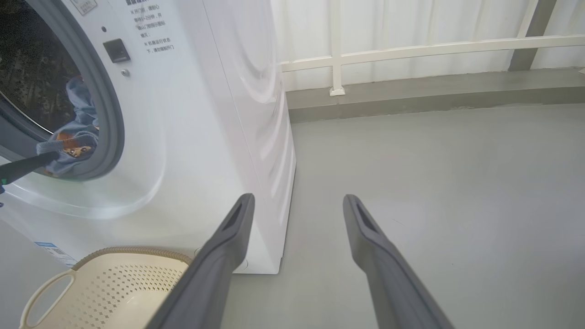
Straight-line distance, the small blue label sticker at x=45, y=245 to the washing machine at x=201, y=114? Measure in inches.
23.8 in
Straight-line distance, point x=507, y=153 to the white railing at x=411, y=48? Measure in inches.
23.6 in
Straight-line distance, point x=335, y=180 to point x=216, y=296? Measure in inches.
27.5 in
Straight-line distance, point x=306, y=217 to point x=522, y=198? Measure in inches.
22.9 in
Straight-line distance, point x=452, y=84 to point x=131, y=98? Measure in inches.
50.4 in
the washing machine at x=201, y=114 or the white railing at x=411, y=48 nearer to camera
the washing machine
